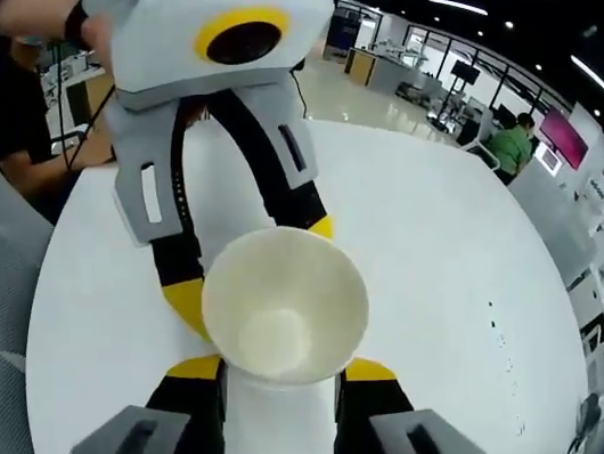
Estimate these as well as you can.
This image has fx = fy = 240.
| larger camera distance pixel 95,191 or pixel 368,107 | pixel 368,107 |
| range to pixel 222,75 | 0.079 metres |
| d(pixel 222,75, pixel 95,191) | 0.326 metres |
